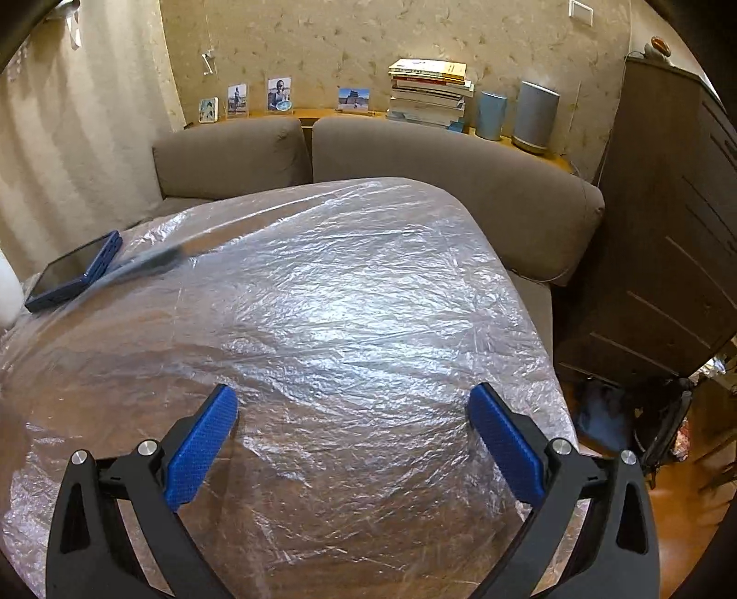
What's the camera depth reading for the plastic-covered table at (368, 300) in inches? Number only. 6.0
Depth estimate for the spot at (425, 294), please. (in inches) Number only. 6.0
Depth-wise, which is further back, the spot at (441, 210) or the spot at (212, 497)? spot at (441, 210)
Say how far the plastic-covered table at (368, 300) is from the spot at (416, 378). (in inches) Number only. 2.0
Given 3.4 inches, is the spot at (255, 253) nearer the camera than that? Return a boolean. False
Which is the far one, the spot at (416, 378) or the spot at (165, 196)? spot at (165, 196)
